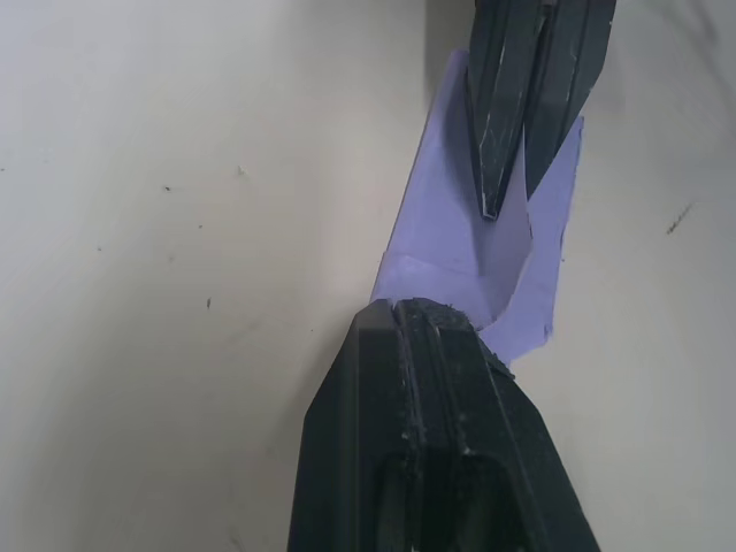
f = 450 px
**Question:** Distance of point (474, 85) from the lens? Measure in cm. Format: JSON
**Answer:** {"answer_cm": 11.1}

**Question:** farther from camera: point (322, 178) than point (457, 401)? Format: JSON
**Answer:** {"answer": true}

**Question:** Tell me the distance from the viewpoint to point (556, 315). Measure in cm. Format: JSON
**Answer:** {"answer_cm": 10.9}

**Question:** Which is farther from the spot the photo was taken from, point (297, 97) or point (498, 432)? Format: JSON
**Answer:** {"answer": "point (297, 97)"}

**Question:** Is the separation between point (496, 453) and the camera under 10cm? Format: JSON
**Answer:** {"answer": true}

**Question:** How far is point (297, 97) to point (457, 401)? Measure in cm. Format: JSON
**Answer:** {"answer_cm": 9.0}

